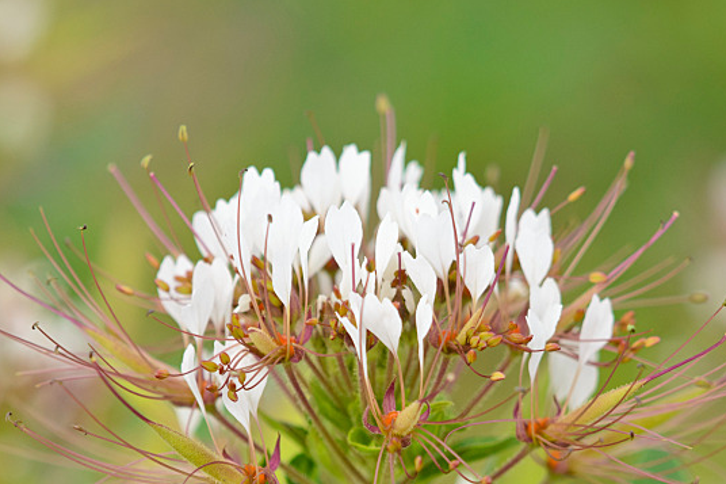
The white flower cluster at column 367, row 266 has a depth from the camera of 0.171 metres.
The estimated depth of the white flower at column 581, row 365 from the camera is 0.178 metres.
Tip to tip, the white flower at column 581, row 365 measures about 0.013 metres.
